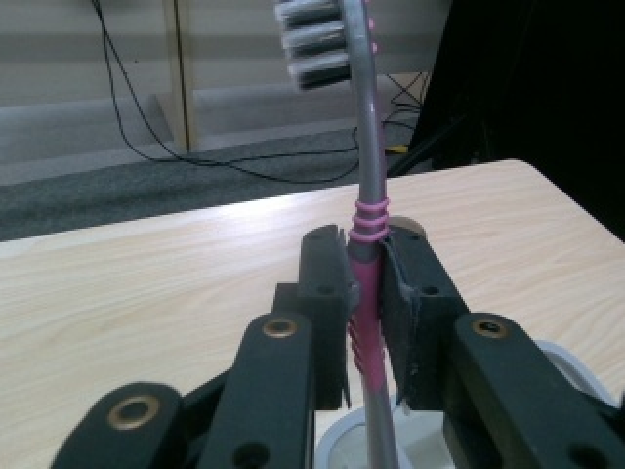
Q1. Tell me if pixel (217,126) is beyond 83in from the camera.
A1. no

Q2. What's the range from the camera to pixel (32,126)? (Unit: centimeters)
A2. 150.2cm

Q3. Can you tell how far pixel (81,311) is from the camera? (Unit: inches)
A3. 12.9in

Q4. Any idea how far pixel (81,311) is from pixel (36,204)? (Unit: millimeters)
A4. 1178mm

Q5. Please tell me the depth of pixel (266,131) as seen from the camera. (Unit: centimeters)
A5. 171.4cm

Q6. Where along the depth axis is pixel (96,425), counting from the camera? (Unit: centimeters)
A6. 5.4cm

